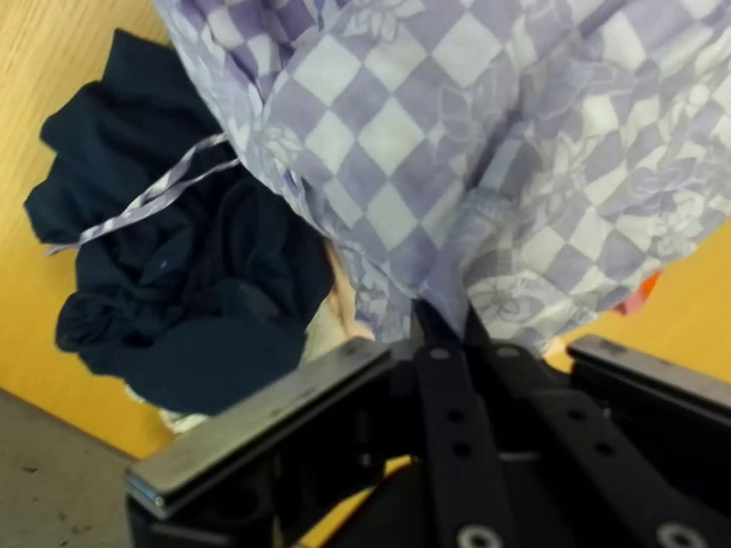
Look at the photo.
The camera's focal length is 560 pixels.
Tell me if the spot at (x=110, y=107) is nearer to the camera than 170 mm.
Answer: No
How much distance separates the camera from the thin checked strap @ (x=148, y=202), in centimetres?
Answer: 33.5 cm
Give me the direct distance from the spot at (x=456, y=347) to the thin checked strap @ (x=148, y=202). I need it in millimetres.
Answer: 261 mm
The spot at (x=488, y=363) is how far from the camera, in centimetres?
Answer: 12.6 cm
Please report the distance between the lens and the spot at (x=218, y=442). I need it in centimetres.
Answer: 9.3 cm
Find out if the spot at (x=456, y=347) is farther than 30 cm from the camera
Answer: No
